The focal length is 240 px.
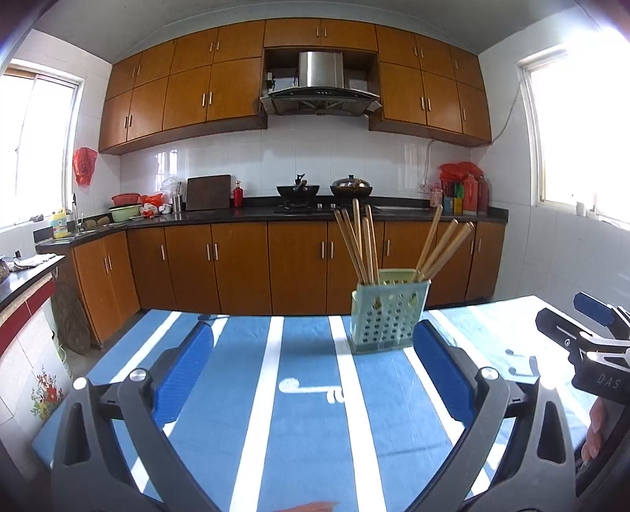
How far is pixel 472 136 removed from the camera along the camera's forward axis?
1.56 meters

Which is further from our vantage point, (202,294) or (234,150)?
(234,150)

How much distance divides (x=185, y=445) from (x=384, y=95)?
203.5 cm

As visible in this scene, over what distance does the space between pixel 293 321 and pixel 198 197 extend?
1.76m

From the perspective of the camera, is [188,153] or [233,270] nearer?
[233,270]

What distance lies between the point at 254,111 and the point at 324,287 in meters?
1.33

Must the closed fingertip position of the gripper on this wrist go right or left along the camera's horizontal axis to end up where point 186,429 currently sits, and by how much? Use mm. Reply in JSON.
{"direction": "left", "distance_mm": 168}

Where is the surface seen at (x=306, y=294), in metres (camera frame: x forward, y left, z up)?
(1.614, 0.057, -0.253)

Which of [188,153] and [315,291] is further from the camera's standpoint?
[188,153]

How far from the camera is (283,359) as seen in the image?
398 mm

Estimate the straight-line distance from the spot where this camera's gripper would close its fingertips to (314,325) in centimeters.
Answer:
39.6

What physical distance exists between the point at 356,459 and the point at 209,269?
1.53m

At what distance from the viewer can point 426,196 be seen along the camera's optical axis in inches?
80.03

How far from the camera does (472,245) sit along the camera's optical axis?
1582 millimetres

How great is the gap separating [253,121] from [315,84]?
1.769ft

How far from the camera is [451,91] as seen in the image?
144.4cm

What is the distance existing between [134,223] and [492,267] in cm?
292.4

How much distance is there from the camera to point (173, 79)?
4.274 feet

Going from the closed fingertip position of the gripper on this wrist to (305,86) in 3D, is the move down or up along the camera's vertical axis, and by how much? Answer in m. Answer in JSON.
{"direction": "up", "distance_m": 1.184}

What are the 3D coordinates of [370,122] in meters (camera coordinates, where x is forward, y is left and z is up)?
(1.813, -0.478, 1.157)

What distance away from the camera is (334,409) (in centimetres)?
28.9

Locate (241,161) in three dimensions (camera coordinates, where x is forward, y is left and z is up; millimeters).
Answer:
(1885, 626, 816)

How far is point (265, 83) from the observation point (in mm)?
1536

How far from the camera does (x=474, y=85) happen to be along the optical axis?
1.42 metres

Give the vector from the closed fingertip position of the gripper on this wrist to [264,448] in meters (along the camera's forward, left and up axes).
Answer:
(0.090, 0.061, -0.195)
